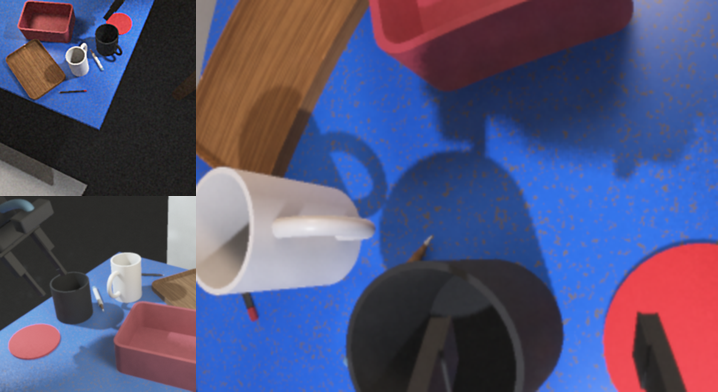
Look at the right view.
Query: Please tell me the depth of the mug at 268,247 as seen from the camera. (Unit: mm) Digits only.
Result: 218
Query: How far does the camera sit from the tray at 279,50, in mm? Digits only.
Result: 345
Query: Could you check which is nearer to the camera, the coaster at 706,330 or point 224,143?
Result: coaster at 706,330
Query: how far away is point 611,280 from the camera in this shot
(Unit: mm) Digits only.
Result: 226
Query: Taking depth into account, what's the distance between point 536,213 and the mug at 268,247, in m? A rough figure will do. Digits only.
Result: 0.14
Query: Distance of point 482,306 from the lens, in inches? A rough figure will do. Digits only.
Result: 10
